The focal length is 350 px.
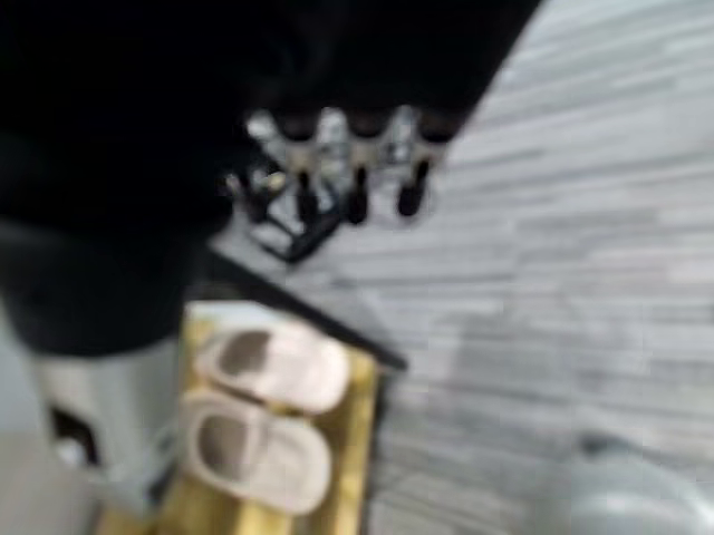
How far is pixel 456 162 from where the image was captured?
2.853ft

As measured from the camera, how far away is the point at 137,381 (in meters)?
0.109

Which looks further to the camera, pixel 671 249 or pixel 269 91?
pixel 671 249

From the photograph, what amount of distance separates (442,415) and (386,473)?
15.4 centimetres

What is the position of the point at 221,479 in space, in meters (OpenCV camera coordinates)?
(-0.144, 0.237, 0.429)

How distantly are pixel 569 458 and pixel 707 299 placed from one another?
1.111 ft

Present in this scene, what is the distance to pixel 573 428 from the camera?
57.3 centimetres

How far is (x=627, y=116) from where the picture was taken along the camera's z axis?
28.54 inches

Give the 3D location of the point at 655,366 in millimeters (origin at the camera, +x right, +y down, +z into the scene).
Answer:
(500, 130, 558)

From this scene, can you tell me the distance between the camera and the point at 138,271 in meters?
0.083

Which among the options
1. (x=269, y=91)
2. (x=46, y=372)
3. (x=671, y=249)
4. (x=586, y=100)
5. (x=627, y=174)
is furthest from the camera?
(x=586, y=100)

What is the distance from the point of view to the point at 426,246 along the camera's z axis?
2.699 ft

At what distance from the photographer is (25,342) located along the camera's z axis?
93mm

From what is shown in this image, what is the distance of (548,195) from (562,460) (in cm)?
50.6

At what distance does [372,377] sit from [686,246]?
0.586 m

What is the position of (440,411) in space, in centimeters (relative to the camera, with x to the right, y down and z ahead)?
(19.1, 24.4, 67.5)

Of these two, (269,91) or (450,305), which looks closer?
(269,91)

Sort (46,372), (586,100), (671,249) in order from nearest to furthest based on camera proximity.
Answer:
(46,372)
(671,249)
(586,100)

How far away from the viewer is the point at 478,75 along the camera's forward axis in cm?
8.5

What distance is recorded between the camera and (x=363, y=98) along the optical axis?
88mm

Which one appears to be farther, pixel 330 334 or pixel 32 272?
pixel 330 334

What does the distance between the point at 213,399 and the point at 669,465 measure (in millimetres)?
653

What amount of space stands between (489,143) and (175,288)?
919 millimetres
